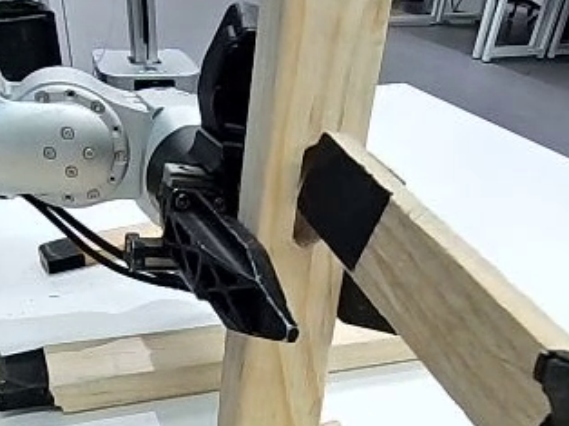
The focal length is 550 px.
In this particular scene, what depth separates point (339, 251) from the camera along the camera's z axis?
0.547 ft

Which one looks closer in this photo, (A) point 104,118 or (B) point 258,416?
(B) point 258,416

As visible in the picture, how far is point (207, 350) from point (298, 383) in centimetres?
8.3

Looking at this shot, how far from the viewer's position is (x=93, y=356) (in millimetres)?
269

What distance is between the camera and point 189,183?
0.223 metres

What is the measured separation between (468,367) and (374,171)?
61 mm

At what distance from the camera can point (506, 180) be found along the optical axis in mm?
564

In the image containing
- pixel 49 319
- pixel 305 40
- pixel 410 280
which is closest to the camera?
pixel 410 280

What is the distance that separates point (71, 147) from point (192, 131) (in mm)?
57

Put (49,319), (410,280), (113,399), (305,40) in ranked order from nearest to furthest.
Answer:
(410,280), (305,40), (113,399), (49,319)

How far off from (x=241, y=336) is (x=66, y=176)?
0.133 m

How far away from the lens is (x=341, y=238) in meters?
0.167

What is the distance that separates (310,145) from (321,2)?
39 mm

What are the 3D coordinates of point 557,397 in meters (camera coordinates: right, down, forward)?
(0.043, 0.029, 0.084)

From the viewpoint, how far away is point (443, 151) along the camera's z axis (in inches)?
24.62

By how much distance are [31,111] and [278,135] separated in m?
0.141

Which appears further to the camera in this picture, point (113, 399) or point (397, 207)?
point (113, 399)

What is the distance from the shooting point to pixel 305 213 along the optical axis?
0.184 meters

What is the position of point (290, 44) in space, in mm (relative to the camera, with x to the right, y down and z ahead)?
(2, -47, 175)

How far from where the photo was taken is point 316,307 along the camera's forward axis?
0.203m

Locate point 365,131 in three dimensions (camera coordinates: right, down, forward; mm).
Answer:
(26, -26, 192)

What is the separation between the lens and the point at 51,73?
0.922 ft

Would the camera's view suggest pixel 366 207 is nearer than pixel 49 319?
Yes
